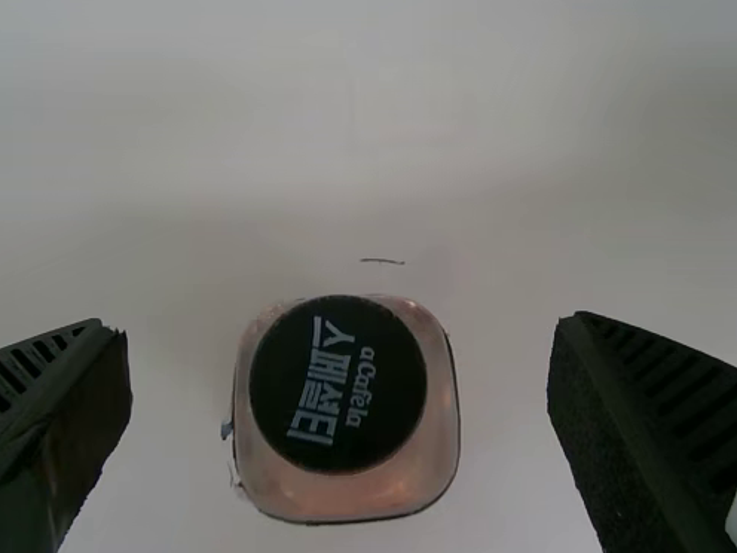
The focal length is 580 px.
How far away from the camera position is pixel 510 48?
0.34 meters

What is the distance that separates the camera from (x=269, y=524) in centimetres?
26.8

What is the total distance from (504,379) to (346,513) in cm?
15.7

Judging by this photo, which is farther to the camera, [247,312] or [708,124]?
[708,124]

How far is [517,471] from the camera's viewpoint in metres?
0.28

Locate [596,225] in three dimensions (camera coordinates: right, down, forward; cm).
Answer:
(12.4, -2.8, 31.2)

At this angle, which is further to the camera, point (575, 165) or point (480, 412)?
point (575, 165)

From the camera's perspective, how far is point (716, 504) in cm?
6.9

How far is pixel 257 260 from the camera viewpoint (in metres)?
0.31

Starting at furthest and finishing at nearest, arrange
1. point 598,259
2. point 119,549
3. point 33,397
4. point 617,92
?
point 617,92, point 598,259, point 119,549, point 33,397

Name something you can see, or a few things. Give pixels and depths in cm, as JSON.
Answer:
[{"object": "coffee bottle", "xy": [346, 497], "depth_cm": 14.4}]

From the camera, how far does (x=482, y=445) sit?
0.28m

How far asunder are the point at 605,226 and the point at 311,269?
6.30 inches

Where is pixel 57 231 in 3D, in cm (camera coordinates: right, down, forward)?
(-16.6, -2.4, 31.0)

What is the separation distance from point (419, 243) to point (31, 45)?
25.8 centimetres

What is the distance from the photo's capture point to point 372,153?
1.062 ft

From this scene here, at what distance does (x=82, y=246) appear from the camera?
0.31 m

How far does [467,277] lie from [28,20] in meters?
0.30
